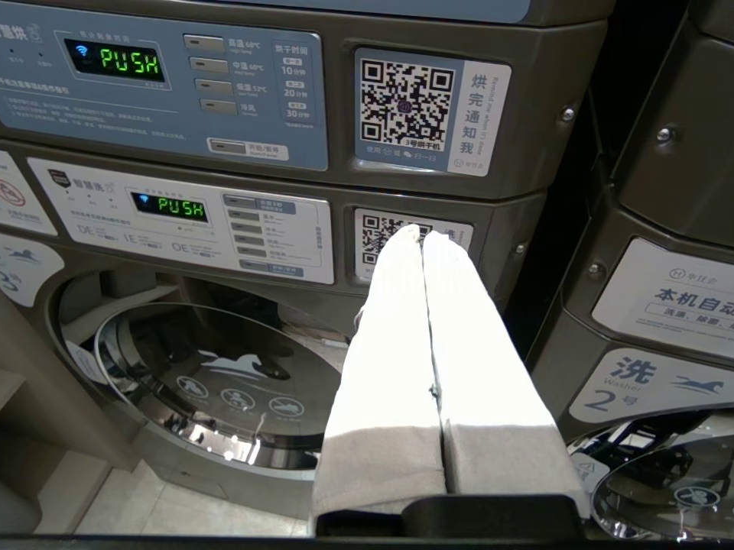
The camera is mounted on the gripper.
Any idea how far pixel (355, 180) is from the control panels at (138, 92) (millimetres)? Roughly is fine. Tell me briefly.
Answer:
Straight-line distance, pixel (355, 180) to the control panels at (138, 92): 166 millimeters.
Report the depth value at pixel (466, 188). I need it in millimetres. Roughly is fine. Answer in a sentence.
Answer:
Seen from the camera, pixel (466, 188) lies at a depth of 379 millimeters.
The washer door at (221, 381): less than 1400 millimeters from camera? (Y/N)
Answer:
Y
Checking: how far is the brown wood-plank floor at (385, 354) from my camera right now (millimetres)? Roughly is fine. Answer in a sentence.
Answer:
No brown wood-plank floor in view, so I can't say.
